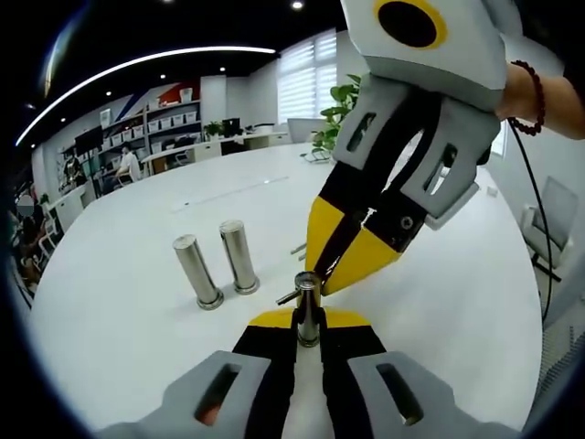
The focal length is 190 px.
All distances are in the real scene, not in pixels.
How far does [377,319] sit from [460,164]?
127 mm

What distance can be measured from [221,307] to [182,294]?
49mm

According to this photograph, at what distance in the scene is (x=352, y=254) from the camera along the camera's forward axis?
8.9 centimetres

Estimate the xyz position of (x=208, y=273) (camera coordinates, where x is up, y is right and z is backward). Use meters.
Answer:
(-0.041, -0.078, -0.141)

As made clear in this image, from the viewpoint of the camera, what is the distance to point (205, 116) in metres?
4.248

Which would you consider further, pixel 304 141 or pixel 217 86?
pixel 217 86

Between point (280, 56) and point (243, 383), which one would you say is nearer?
point (243, 383)

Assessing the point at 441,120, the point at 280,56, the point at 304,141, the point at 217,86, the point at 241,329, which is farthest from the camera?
the point at 217,86

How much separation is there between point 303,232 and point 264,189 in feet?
0.625

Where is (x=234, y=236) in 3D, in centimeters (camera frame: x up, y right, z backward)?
(-1.0, -5.1, -13.5)

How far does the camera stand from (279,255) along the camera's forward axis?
0.211 m

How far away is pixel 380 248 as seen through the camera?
0.080 metres

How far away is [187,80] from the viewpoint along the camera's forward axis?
11.665ft

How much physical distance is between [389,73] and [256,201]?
1.000 feet

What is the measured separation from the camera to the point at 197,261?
12.6cm

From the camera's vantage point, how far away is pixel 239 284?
158 mm

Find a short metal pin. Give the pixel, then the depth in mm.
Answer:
[308, 303], 97 mm

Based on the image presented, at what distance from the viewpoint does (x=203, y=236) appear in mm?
244
